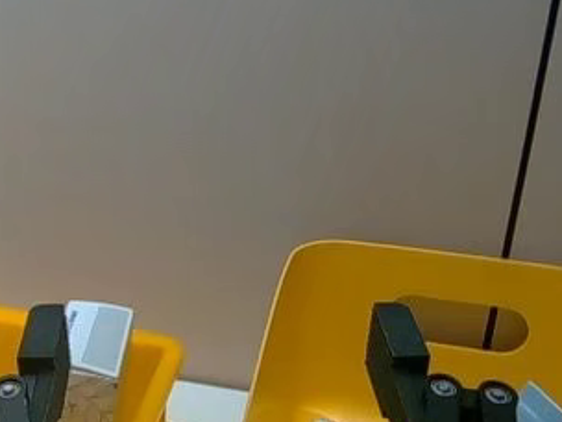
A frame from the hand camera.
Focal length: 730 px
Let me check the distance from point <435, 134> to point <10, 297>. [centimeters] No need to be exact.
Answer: I'd say 30 cm.
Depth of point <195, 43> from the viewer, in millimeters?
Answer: It's 412 mm away.
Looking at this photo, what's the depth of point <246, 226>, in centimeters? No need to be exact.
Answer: Its depth is about 45 cm.
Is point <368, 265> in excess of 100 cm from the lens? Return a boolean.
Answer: False
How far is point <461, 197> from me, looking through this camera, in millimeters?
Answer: 433 mm, roughly.
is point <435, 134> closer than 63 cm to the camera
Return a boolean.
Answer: True
